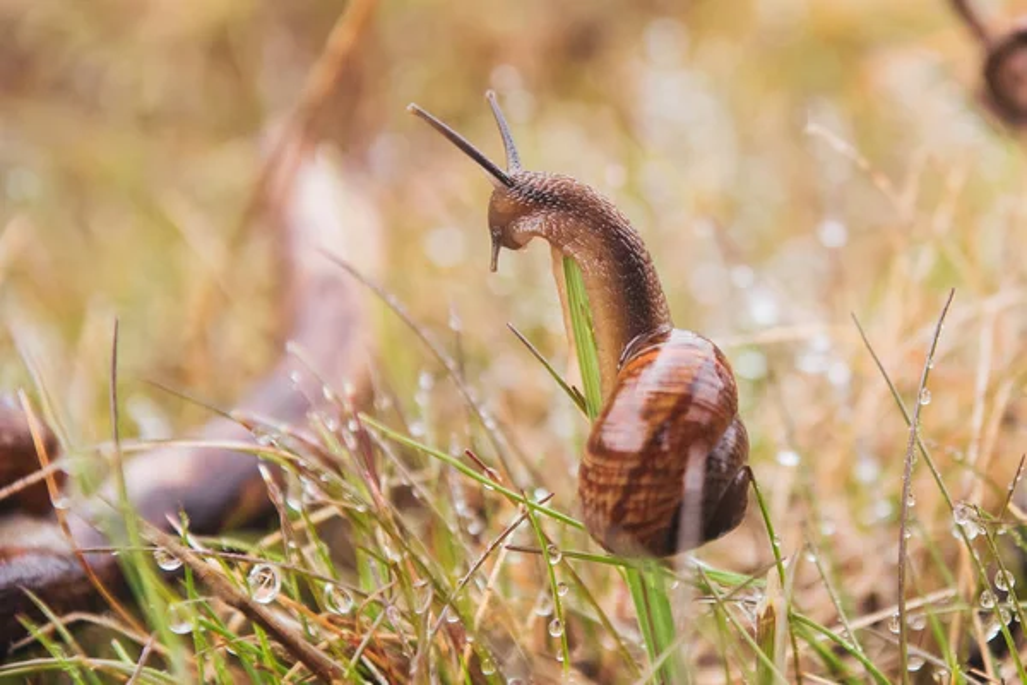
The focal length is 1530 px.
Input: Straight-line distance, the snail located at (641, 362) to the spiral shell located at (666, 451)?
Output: About 1.0 cm.
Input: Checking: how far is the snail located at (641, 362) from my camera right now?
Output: About 13.9 cm.
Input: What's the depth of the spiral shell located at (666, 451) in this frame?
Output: About 13.3 cm.
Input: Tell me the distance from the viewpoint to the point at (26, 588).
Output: About 16.1 cm.
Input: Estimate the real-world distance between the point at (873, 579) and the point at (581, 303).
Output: About 6.0 cm.
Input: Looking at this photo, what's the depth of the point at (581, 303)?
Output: About 15.6 cm.
